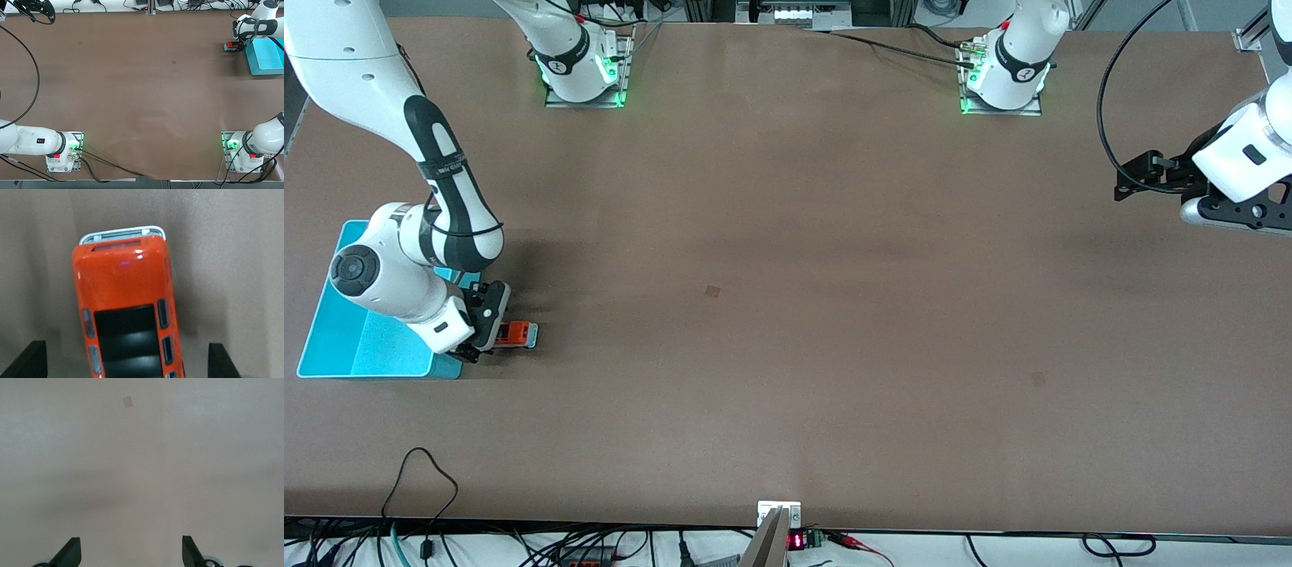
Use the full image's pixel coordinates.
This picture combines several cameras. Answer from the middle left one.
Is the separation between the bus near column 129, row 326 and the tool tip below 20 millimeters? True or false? false
